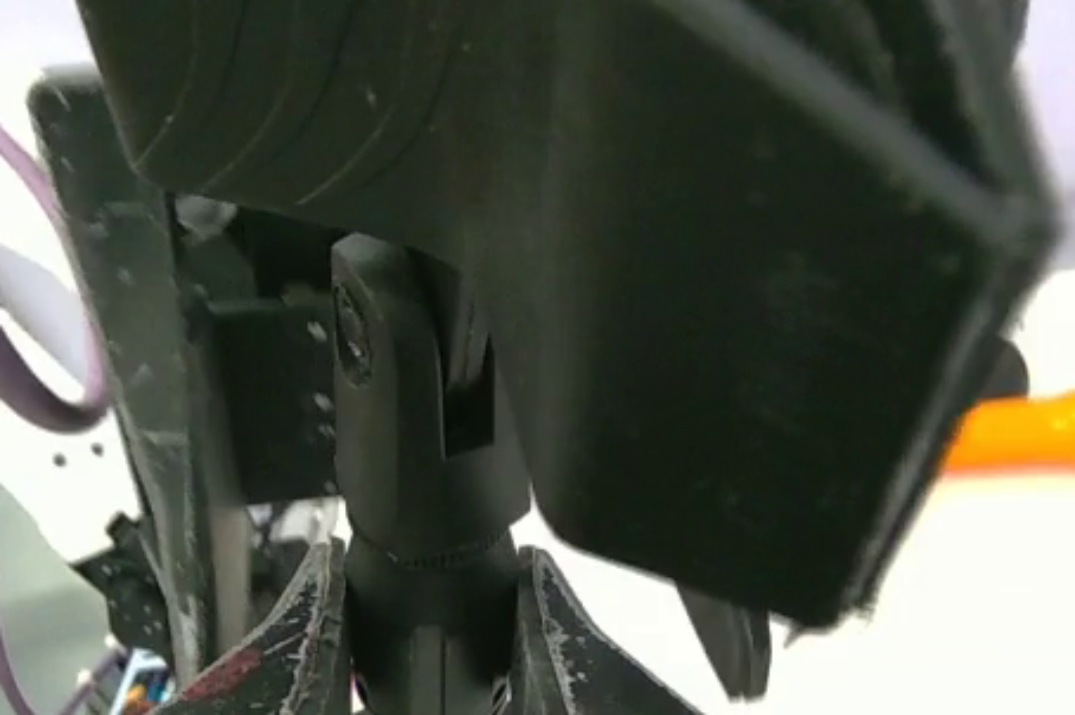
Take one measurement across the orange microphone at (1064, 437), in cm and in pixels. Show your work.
Physical size ~ 4.0 cm
Edges: (1064, 394), (1065, 468)
Apparent size = sqrt((1065 - 1064)**2 + (468 - 394)**2) = 74 px
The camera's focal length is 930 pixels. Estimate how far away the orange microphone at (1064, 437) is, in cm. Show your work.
Depth = focal length * physical size / apparent size = 930 * 4.0 / 74 = 50.3 cm
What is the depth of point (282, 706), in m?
0.085
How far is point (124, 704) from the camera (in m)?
0.585
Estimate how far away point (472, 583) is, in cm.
12.0
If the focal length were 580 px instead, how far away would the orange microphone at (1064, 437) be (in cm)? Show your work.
Depth = focal length * physical size / apparent size = 580 * 4.0 / 74 = 31.4 cm
